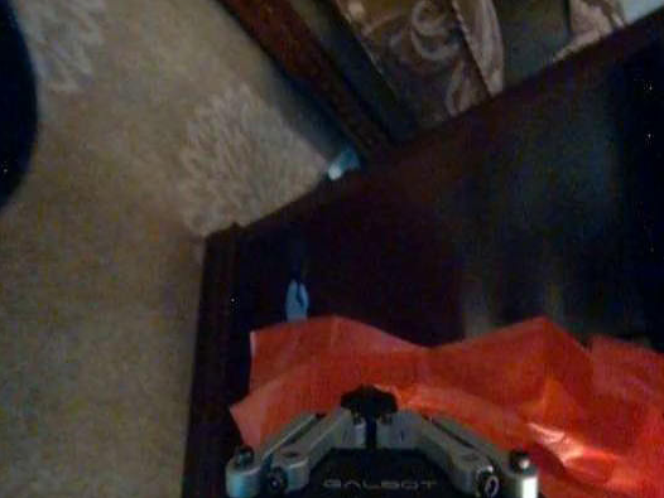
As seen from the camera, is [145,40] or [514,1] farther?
[514,1]

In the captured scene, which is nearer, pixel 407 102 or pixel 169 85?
pixel 169 85

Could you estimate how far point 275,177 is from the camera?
90.6 cm

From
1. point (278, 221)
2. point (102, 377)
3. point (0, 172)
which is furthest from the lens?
point (278, 221)

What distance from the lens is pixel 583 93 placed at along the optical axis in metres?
0.433

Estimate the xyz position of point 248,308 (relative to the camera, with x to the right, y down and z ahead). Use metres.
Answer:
(-0.137, 0.073, 0.676)

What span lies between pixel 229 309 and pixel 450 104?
58.6cm

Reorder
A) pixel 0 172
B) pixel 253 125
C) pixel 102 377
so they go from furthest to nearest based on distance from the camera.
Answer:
pixel 253 125, pixel 102 377, pixel 0 172

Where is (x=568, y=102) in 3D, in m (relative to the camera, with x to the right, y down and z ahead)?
(0.259, -0.120, 0.441)

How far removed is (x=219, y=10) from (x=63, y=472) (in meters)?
0.679

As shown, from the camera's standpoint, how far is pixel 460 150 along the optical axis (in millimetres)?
500

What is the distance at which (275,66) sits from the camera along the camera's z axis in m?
0.966

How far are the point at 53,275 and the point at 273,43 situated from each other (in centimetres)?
54.4

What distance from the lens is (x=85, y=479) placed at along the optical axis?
48.7cm

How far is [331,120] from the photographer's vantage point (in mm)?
1112

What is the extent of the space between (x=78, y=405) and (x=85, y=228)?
0.172 metres

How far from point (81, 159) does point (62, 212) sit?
0.068 meters

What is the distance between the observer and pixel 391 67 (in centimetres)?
80.7

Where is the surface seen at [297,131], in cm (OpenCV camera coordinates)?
(-8.2, -21.2, 100.0)

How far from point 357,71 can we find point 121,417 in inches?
27.30

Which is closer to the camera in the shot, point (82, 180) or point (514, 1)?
point (82, 180)

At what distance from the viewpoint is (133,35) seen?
683mm

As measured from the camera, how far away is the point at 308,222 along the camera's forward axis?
623 millimetres
